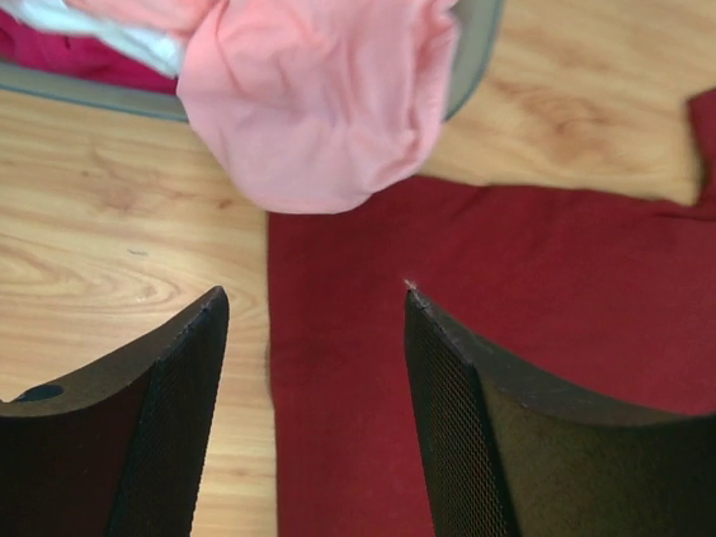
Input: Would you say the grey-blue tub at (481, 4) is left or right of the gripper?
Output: right
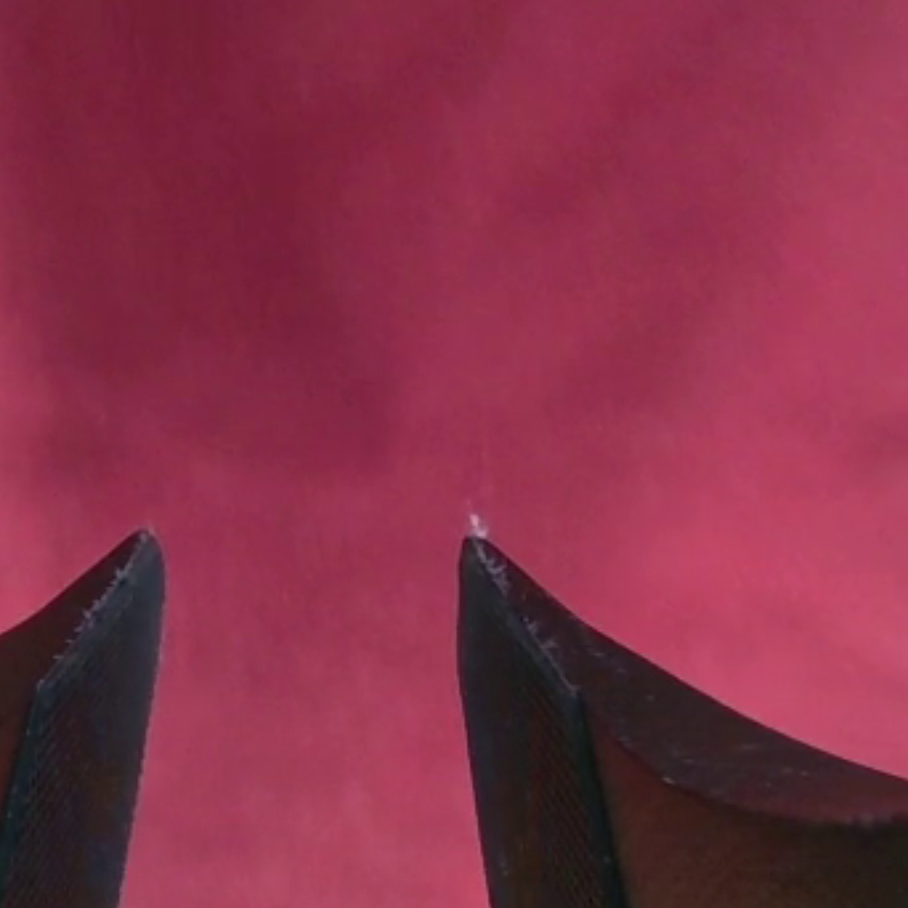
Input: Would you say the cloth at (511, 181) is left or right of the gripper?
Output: right
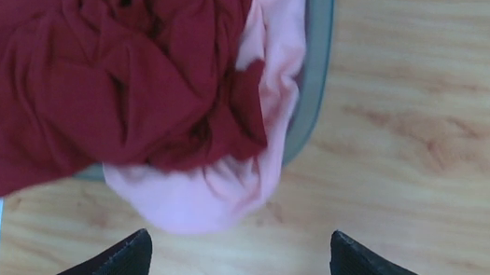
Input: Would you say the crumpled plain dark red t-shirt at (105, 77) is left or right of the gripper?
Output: left
